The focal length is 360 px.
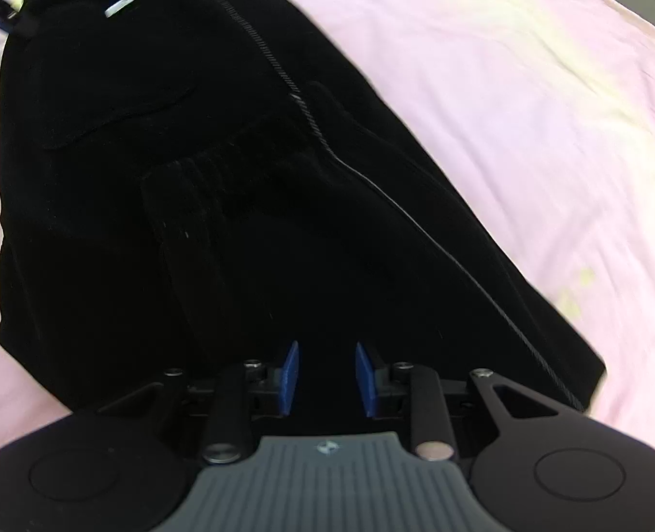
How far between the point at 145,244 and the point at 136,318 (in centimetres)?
3.9

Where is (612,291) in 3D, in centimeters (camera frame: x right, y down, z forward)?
(25.7, 2.3, 25.0)

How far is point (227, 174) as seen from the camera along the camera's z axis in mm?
185

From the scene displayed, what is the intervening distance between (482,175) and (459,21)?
214 mm

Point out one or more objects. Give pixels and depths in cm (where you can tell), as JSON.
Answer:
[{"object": "pants", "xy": [189, 155], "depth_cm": 18.4}, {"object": "label", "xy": [120, 7]}, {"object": "bedspread", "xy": [527, 83], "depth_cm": 30.2}]

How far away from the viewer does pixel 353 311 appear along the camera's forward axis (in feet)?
0.58

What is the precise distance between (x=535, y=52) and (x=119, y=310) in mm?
484

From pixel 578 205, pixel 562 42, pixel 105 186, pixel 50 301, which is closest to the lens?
pixel 50 301

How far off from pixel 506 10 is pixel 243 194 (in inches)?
17.44

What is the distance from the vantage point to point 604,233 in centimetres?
26.5

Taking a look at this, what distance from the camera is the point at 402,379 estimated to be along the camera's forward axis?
0.10 m

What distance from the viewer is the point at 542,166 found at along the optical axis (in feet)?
0.88

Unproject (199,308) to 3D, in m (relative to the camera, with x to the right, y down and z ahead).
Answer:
(-0.062, 0.021, 0.168)

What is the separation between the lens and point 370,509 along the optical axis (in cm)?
4.4

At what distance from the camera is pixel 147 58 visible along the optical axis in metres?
0.18

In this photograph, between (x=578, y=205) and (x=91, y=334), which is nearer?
(x=91, y=334)

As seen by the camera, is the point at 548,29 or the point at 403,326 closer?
the point at 403,326

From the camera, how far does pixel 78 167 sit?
17.0 centimetres
